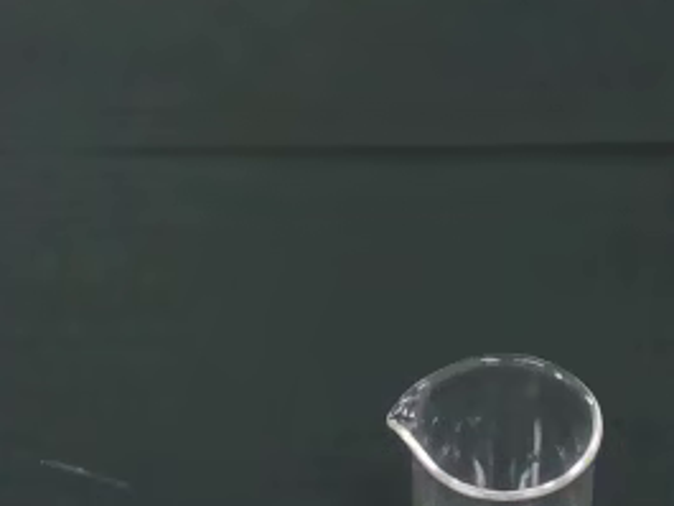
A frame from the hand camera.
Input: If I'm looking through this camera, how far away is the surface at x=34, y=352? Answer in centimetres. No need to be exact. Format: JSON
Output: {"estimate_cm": 71}
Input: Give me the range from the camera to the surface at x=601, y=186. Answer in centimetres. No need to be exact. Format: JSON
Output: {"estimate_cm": 77}
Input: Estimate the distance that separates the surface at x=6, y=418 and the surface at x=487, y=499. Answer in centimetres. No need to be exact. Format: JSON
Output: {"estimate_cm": 25}
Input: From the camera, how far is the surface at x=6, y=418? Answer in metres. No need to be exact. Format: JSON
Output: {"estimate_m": 0.68}
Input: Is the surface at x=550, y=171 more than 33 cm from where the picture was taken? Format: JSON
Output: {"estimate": true}
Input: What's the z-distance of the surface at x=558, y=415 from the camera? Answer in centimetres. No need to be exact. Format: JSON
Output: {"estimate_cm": 55}
